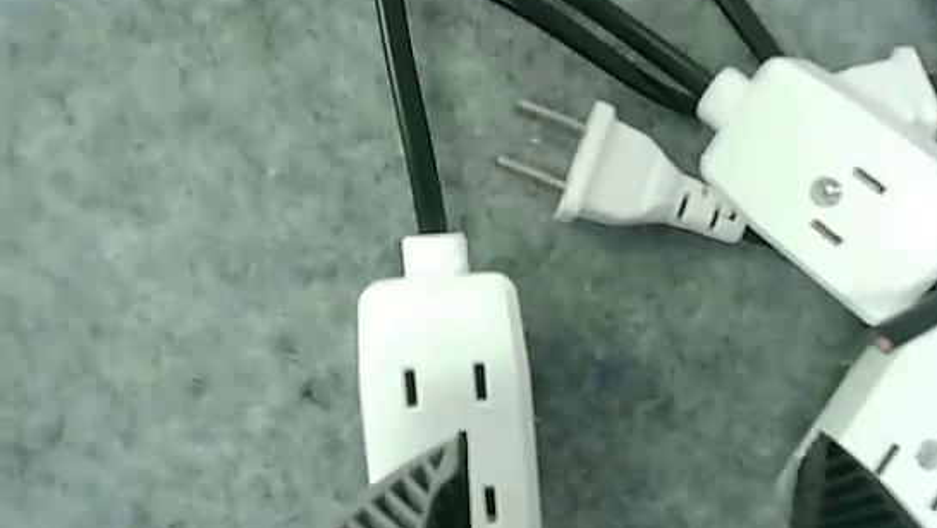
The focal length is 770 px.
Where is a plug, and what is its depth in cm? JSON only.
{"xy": [444, 368], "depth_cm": 13.6}
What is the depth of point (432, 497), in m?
0.11
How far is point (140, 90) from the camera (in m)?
0.16
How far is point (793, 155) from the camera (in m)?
0.15
